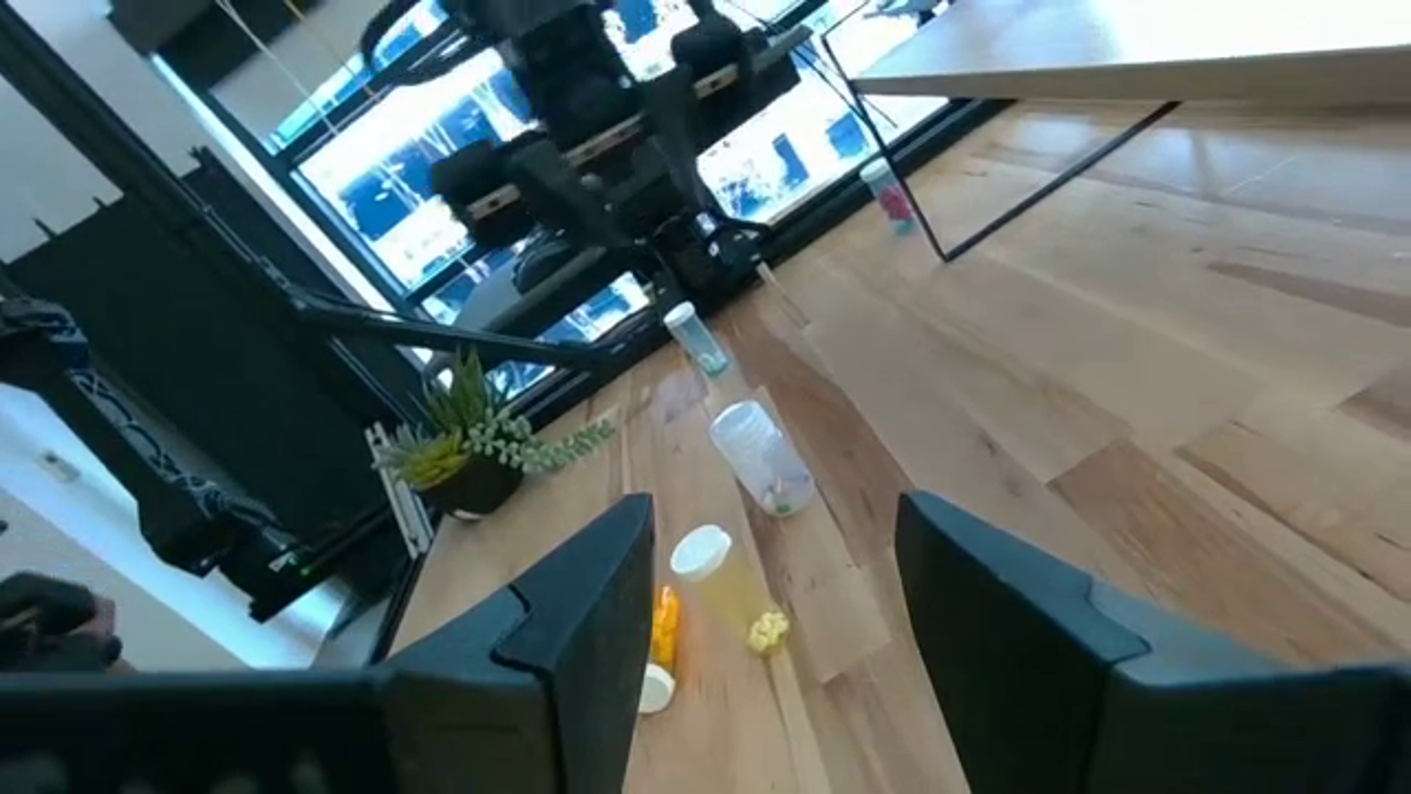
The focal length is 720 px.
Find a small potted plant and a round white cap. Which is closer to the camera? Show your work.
Small potted plant: pixel (468, 459), depth ≈ 62.3 cm
Round white cap: pixel (697, 554), depth ≈ 30.0 cm
Comparison: 30.0 < 62.3
Closer: round white cap
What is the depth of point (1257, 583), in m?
0.22
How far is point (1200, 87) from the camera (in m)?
0.19
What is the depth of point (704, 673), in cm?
33.0
